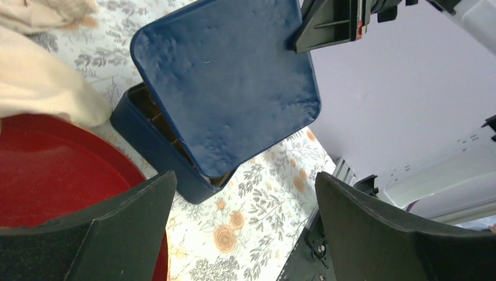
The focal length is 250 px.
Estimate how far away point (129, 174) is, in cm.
31.2
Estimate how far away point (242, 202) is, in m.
0.44
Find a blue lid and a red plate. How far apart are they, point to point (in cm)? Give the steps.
Blue lid: pixel (230, 82), depth ≈ 27.8 cm
Red plate: pixel (66, 171), depth ≈ 27.7 cm
Gap across the image ≈ 20.7 cm
Depth gap = 27.8 - 27.7 = 0.1 cm
Total distance = sqrt(gap across the image^2 + depth gap^2) = sqrt(20.7^2 + 0.1^2) = 20.7 cm
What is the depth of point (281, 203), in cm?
50.6
